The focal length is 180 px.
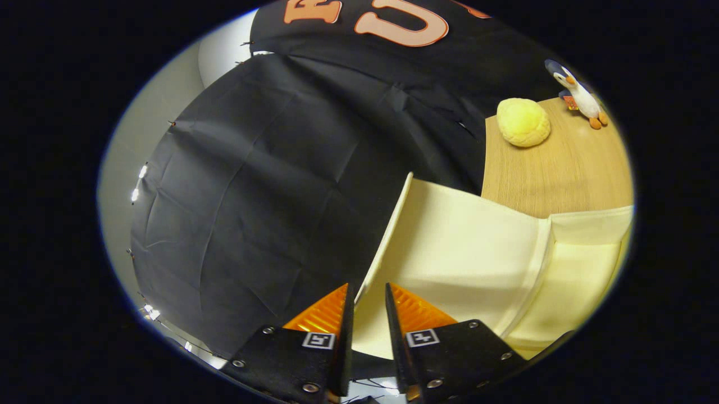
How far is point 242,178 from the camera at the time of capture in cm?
56.3

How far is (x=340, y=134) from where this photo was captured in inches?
26.74

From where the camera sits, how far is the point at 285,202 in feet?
1.981

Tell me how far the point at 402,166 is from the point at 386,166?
8.0 cm

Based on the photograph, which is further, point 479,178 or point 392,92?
point 479,178

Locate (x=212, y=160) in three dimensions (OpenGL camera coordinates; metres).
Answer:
(-0.607, 0.224, -0.516)

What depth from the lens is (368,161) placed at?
0.709 metres

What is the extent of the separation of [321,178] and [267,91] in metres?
0.580

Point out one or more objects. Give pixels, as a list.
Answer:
- yellow bun (523, 121)
- wooden worktop (561, 168)
- penguin toy (578, 94)
- cream lid (449, 252)

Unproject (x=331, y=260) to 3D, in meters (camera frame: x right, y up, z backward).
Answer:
(-0.123, -0.211, -0.638)

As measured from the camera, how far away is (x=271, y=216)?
1.924ft

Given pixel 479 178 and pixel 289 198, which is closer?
pixel 289 198

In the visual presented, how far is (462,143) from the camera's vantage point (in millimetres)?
806

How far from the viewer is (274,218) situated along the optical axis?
58.9cm

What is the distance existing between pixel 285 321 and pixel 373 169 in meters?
0.803

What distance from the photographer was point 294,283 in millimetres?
590

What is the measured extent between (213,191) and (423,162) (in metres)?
0.923

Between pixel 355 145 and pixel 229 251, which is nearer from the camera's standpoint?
pixel 229 251
